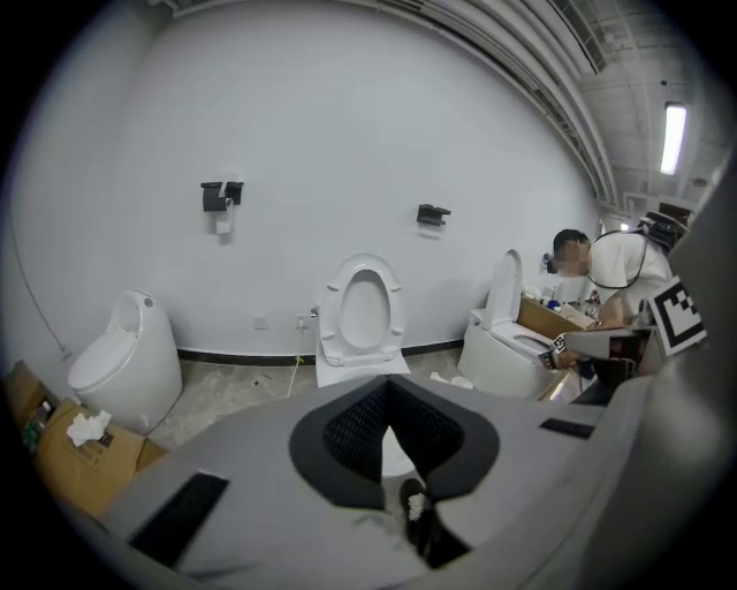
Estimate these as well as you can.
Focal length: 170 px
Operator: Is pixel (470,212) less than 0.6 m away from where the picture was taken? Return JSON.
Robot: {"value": false}
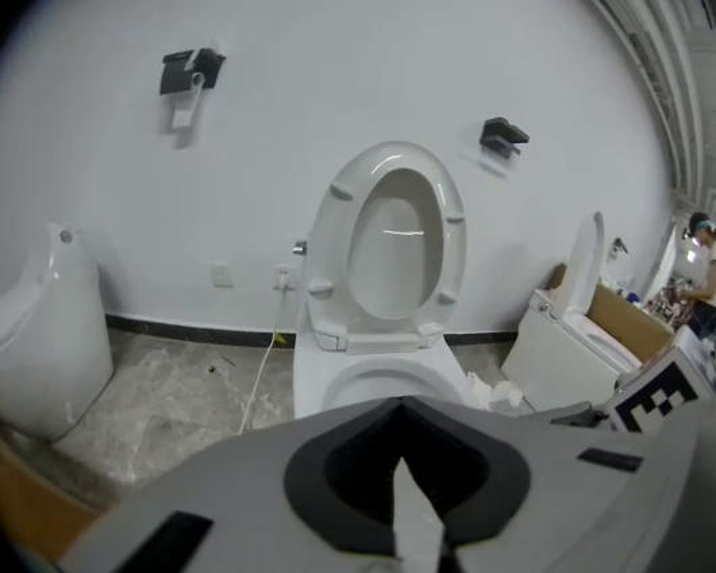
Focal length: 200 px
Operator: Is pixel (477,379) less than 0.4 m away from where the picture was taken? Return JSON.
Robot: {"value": false}
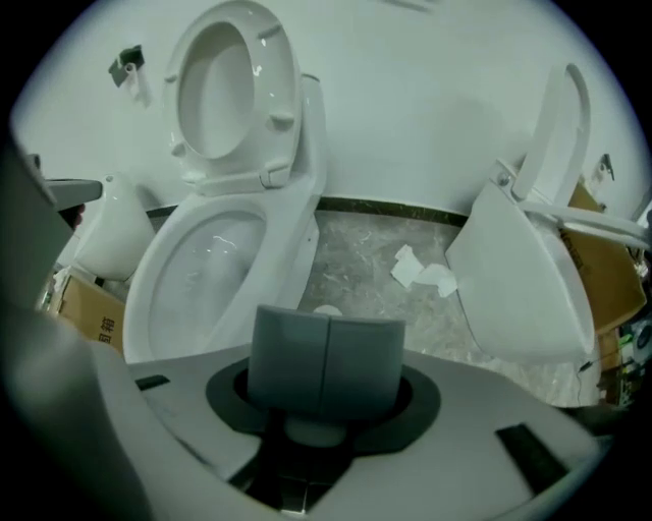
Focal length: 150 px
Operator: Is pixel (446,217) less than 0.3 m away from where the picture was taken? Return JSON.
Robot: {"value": false}
